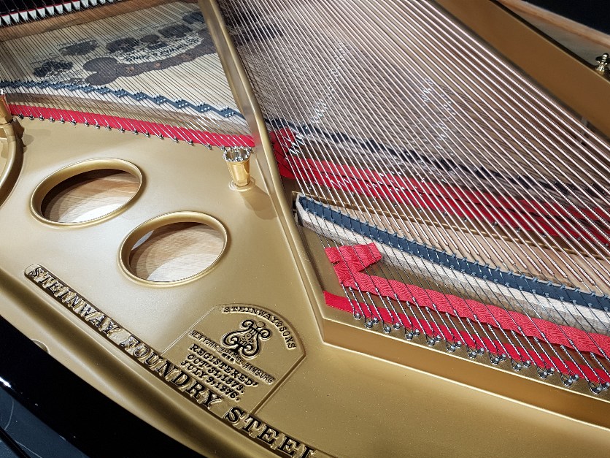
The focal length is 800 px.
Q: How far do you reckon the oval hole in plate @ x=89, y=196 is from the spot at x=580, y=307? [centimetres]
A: around 42.1 cm
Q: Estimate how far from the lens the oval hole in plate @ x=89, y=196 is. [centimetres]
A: around 68.2 cm
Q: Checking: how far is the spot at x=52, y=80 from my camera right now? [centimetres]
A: around 79.8 cm
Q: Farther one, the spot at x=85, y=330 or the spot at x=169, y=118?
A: the spot at x=169, y=118
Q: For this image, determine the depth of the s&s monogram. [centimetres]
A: around 50.3 cm
